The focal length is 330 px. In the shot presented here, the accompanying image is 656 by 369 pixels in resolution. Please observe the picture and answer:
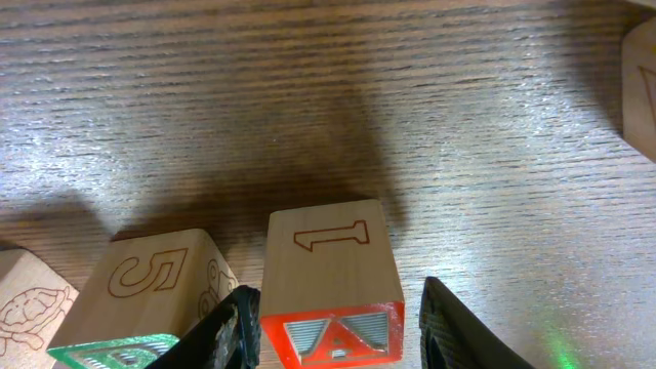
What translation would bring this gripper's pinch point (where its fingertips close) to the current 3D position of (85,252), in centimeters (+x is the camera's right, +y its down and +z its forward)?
(-7.2, -1.4, 0.4)

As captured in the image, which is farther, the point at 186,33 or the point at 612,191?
the point at 612,191

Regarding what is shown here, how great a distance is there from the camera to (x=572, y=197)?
0.094 metres

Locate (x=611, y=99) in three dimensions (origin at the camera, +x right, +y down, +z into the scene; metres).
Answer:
(0.064, -0.020, 0.075)

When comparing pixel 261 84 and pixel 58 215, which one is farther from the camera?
pixel 58 215

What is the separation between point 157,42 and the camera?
0.205 ft

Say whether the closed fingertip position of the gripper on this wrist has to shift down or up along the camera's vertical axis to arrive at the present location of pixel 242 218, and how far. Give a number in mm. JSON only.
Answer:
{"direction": "up", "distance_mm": 24}

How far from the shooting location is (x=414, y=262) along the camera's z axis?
110 millimetres

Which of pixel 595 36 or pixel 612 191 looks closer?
pixel 595 36

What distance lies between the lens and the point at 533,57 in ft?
0.223

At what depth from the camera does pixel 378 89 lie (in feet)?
0.232

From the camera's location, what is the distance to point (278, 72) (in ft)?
0.221

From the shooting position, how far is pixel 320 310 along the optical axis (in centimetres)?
7.0

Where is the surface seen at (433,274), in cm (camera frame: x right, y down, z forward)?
(3.6, 3.1, 11.5)

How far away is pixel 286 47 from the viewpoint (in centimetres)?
6.4

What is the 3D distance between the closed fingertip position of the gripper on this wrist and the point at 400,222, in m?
0.032

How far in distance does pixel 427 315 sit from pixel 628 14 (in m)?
0.073

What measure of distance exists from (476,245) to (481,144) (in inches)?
1.56

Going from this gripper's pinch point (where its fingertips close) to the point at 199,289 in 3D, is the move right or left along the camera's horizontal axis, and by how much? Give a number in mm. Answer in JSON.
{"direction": "left", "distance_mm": 32}

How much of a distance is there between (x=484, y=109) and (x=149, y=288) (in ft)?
0.296

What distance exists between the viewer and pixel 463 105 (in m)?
0.074

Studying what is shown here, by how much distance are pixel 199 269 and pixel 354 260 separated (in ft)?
0.136

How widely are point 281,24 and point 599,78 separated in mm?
68

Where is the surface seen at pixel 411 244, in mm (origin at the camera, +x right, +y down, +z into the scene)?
(26, 18, 104)
